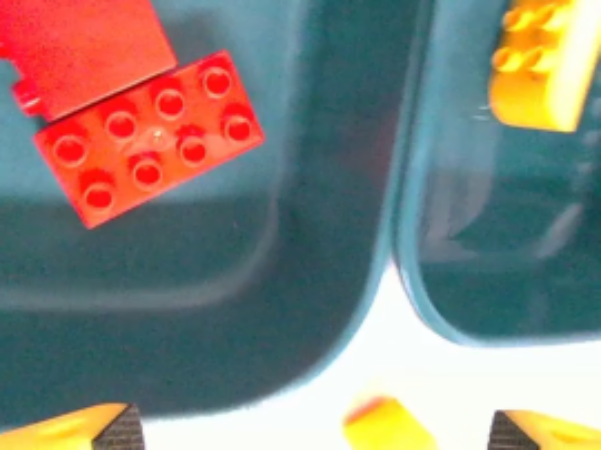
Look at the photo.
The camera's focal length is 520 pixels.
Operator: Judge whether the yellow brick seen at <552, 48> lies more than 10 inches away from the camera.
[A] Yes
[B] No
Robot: B
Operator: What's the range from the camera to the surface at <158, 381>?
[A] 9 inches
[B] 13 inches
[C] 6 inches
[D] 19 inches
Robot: C
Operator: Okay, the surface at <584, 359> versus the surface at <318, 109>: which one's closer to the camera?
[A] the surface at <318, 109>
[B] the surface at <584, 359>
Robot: A
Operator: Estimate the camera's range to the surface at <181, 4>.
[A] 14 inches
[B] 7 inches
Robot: B
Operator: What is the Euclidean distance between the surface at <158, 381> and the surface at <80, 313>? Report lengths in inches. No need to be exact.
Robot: 2 inches
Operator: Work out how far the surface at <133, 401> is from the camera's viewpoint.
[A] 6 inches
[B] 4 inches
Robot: A
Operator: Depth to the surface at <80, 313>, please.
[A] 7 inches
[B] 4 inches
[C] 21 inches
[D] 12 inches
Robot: A
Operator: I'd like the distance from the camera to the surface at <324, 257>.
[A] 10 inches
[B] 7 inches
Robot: B
